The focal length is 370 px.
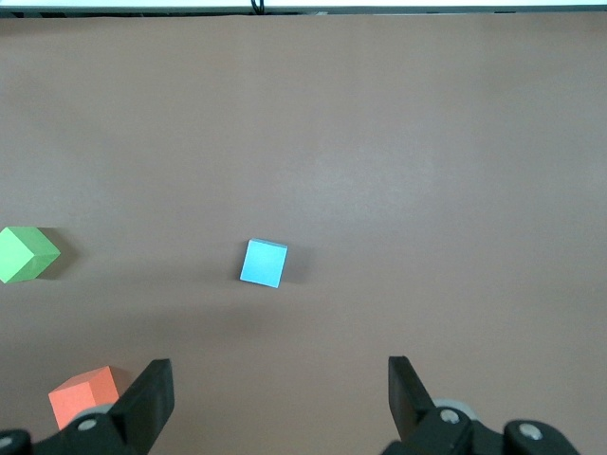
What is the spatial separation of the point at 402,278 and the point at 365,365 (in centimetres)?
15.9

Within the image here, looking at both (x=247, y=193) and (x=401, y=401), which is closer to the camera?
(x=401, y=401)

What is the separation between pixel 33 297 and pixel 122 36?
1.480ft

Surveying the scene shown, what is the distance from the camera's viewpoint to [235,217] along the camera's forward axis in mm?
602

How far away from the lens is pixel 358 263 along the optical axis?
608 millimetres

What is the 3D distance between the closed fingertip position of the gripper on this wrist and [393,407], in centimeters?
5.1

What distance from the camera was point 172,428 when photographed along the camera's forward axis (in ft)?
1.995

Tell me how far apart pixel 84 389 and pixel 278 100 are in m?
0.532

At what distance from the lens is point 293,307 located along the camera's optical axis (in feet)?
1.993

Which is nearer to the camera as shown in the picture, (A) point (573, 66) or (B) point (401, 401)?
(B) point (401, 401)

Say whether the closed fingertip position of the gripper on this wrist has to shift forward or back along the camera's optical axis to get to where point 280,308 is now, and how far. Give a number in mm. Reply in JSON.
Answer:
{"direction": "forward", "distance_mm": 443}

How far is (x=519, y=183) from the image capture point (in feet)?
2.006

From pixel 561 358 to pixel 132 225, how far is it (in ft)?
2.477

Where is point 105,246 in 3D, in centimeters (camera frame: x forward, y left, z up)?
(59.8, 32.8, -2.9)

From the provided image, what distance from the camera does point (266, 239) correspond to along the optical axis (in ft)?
1.981

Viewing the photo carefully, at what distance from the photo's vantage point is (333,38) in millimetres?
599

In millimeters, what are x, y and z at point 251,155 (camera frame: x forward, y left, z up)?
(600, 88, 119)

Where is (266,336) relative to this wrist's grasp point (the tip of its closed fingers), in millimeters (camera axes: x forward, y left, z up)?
(444, 53, -118)

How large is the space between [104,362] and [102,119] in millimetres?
399

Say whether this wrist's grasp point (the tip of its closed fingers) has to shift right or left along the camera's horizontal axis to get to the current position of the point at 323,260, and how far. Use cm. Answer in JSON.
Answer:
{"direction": "right", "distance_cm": 4.1}

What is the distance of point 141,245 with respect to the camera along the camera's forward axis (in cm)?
59.9

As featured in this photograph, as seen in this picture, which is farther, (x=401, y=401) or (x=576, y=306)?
(x=576, y=306)

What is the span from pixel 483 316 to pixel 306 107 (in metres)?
0.457

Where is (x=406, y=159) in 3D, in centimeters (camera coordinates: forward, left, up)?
(60.6, -16.6, 11.5)

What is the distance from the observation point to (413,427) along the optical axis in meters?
0.114
